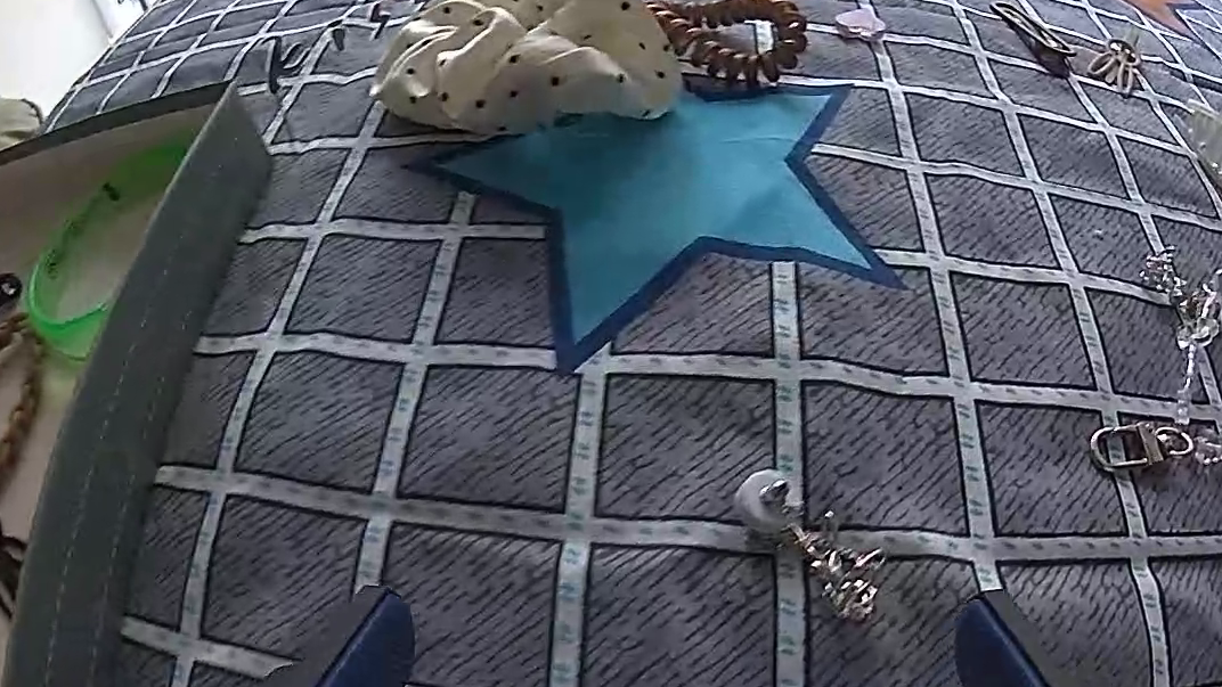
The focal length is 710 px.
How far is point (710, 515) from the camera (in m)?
0.141
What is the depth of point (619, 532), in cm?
13.8
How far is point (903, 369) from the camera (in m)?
0.159
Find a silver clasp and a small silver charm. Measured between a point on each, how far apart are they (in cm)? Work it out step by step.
Silver clasp: pixel (1146, 443), depth ≈ 14.9 cm
Small silver charm: pixel (848, 577), depth ≈ 13.4 cm
Difference across the image ≈ 8.6 cm
Depth difference = 14.9 - 13.4 = 1.5 cm
Straight-line distance = sqrt(difference across the image^2 + depth difference^2) = sqrt(8.6^2 + 1.5^2) = 8.7 cm
